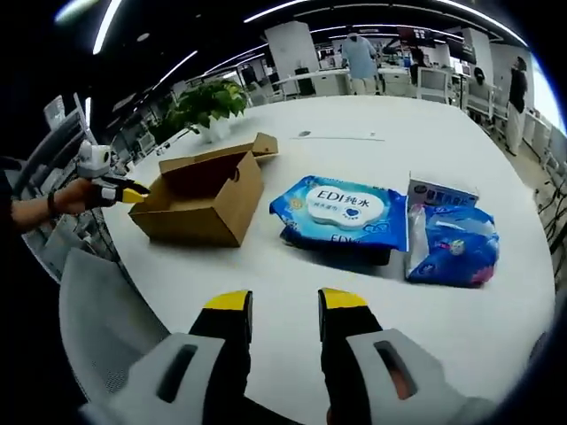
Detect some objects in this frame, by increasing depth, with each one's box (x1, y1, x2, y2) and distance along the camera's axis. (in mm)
blue wet wipes pack: [269, 175, 408, 251]; 239 mm
brown cardboard box: [129, 133, 278, 246]; 414 mm
green potted plant: [175, 80, 246, 142]; 636 mm
gray office chair: [137, 132, 157, 157]; 3746 mm
gray office chair: [249, 81, 268, 106]; 4149 mm

